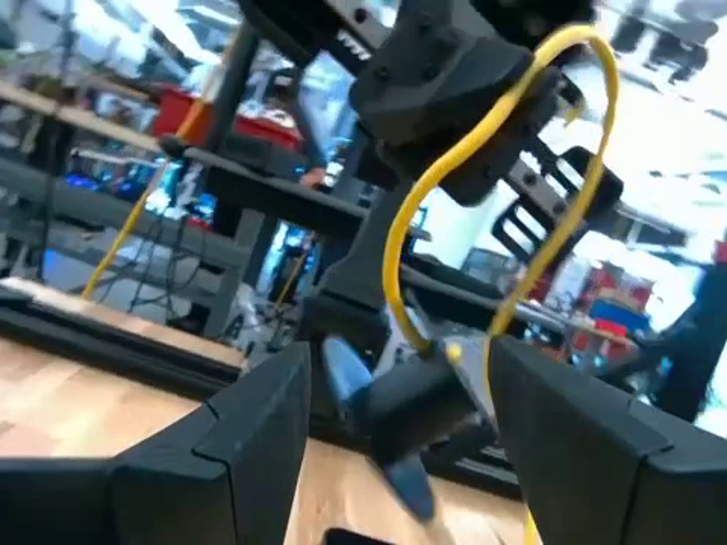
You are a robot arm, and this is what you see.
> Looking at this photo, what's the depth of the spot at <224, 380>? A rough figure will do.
about 51cm
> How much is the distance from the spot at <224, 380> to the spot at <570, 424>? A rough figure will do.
about 48cm
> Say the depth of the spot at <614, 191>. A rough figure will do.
about 23cm
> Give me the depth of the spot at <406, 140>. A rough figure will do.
about 19cm
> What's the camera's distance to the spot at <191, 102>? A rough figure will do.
about 181cm
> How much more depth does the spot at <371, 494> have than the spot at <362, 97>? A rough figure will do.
about 23cm
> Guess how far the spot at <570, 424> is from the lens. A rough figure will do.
about 7cm
